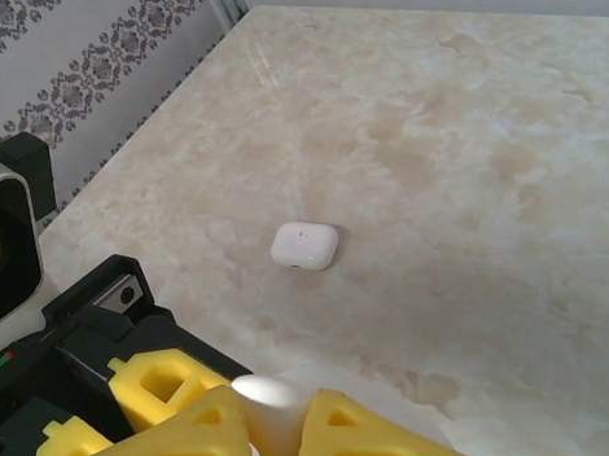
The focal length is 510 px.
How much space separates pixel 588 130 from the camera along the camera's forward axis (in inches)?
17.81

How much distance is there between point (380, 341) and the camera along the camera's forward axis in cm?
39.8

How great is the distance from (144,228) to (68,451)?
0.479 metres

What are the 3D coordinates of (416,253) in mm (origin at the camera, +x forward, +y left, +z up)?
(435, -94, -21)

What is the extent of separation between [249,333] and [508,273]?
21.5 centimetres

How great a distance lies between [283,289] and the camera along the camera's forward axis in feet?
1.500

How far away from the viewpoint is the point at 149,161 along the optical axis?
0.647 m

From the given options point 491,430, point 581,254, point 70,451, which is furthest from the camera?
point 581,254

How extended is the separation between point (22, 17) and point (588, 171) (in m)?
0.644

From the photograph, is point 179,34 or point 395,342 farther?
point 179,34

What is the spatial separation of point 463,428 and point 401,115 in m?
0.320

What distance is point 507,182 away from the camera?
1.467ft

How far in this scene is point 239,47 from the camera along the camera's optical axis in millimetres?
747

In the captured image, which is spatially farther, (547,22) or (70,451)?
(547,22)

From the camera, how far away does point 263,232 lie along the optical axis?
50.7 centimetres

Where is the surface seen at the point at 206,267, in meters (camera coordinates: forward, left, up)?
(0.503, 0.098, -0.039)

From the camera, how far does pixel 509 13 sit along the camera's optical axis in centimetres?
58.1

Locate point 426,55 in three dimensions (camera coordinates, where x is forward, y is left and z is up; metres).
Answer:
(0.588, -0.139, 0.197)

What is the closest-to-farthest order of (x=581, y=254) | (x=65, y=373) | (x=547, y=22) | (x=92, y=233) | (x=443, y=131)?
(x=65, y=373) < (x=581, y=254) < (x=443, y=131) < (x=547, y=22) < (x=92, y=233)

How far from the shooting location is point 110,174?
2.168 feet

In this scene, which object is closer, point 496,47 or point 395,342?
point 395,342

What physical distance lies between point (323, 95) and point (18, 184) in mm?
529

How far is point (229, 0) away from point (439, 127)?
1.587 feet
